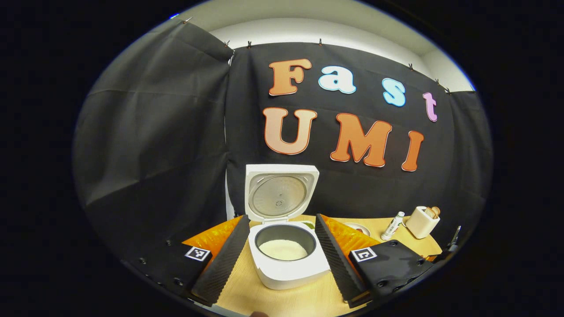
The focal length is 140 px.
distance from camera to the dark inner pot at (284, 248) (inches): 17.6
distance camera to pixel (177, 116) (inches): 18.8
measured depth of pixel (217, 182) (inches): 35.5
